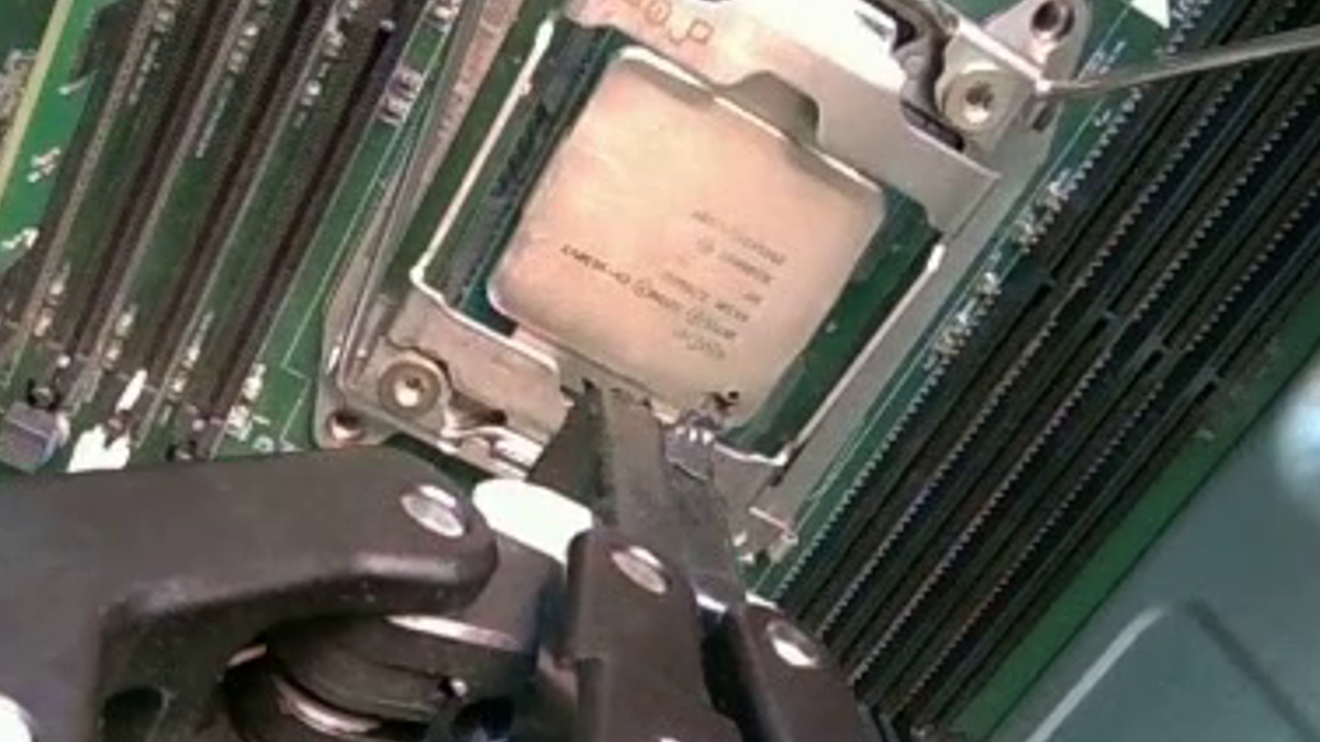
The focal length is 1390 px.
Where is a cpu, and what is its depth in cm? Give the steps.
Pixel: (674, 243)
Opposite edges: (546, 165), (817, 327)
Size in the image = √((817 − 546)² + (327 − 165)²) = 316 px
True size ≈ 4.3 cm
Distance = focal length × true size ÷ size in the image = 1390 × 4.3 ÷ 316 = 18.9 cm
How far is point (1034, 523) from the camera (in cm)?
21.1
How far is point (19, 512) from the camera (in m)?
0.087
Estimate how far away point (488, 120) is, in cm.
18.0
